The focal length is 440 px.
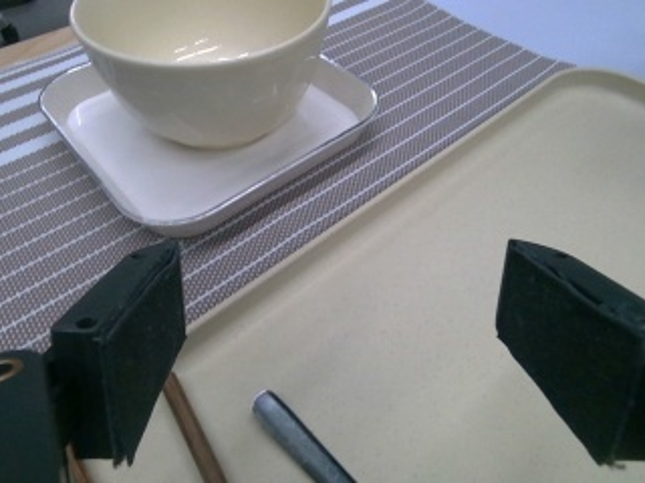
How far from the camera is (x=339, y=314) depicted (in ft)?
0.57

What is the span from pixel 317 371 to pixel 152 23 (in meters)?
0.20

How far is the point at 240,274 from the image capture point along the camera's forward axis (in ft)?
0.61

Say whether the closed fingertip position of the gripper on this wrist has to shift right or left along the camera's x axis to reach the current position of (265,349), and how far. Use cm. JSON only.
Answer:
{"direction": "left", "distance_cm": 2.5}

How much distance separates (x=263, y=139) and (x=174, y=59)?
74 mm

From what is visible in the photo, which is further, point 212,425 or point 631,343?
point 212,425

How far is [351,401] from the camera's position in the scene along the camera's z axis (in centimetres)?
15.4

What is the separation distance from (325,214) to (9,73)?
9.81 inches

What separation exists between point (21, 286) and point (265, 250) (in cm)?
10.6

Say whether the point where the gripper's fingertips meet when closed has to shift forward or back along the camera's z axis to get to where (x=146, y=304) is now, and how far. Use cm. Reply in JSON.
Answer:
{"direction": "back", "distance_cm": 3.7}

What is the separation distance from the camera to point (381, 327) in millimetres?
173

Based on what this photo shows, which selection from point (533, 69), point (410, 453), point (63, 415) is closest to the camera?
point (63, 415)

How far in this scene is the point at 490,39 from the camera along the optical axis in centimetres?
32.3

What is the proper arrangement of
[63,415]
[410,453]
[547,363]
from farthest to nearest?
1. [410,453]
2. [547,363]
3. [63,415]

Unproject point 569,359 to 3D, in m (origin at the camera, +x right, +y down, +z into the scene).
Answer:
(0.043, 0.021, 0.079)

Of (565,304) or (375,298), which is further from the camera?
(375,298)

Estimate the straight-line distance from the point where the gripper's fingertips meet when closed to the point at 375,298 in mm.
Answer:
72

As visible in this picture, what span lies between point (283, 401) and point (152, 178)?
13.2 cm

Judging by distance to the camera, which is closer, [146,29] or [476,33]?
[146,29]

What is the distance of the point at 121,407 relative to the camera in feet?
0.22

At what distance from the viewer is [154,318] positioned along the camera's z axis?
0.261 ft

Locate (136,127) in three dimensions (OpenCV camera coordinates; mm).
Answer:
(-107, -65, 243)

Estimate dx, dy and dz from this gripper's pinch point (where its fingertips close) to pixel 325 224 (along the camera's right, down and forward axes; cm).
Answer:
(-0.2, -1.4, 9.4)

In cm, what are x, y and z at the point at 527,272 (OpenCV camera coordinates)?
(4.1, 0.6, 9.0)

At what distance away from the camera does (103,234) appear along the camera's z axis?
0.20 metres

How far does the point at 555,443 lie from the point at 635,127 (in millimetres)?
199

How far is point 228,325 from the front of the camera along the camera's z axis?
166 millimetres
